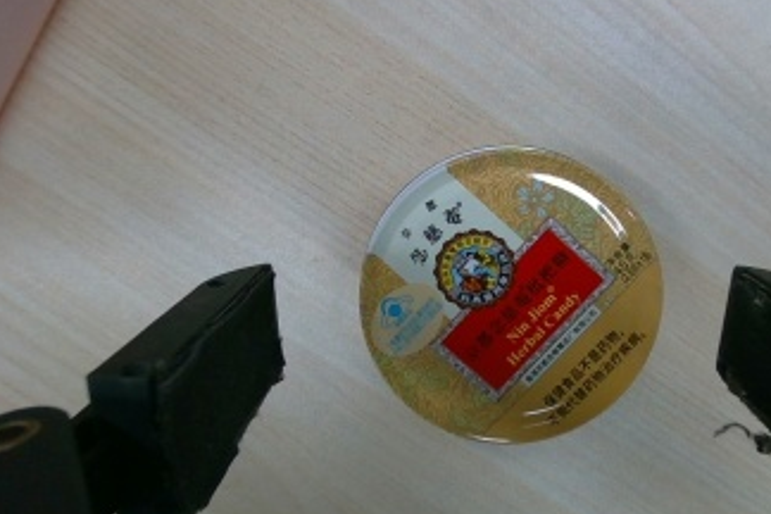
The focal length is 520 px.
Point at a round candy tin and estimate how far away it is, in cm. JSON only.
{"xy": [512, 272], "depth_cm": 11.7}
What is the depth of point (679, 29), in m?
0.13
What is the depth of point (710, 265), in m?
0.14
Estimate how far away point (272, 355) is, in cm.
9.2
